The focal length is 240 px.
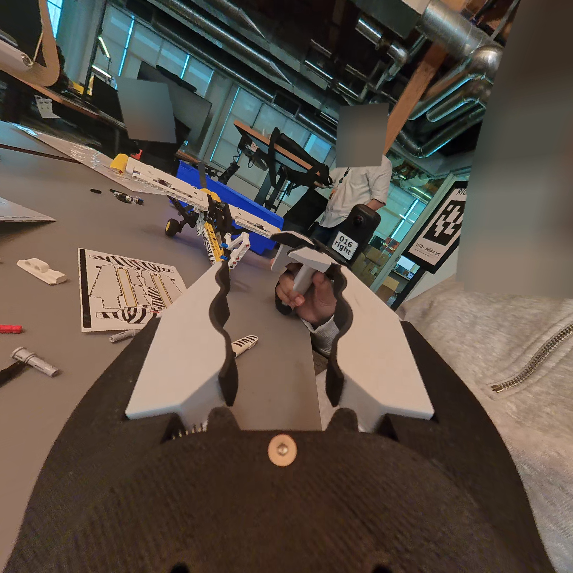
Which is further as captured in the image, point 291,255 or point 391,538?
point 291,255

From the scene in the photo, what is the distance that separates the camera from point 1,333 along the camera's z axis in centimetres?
14.8

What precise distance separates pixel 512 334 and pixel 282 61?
19.110 ft

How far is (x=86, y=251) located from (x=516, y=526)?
351 millimetres

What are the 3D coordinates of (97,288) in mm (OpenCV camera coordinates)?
(-174, 2, 221)

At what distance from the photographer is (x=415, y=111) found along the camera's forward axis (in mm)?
2811

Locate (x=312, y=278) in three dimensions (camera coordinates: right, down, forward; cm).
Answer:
(3.5, -1.0, 32.2)

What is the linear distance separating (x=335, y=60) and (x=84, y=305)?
16.497ft

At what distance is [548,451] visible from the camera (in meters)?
0.15

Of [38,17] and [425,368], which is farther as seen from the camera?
[38,17]

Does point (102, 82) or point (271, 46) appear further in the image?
point (271, 46)

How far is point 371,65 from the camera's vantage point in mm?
3467

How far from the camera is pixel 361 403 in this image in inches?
2.64

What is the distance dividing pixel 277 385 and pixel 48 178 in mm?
481

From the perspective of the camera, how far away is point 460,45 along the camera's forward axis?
80.28 inches

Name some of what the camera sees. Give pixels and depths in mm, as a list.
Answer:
- table [93,229]: 315 mm

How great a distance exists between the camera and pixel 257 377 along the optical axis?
0.23 meters

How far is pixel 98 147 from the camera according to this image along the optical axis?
6.906 feet
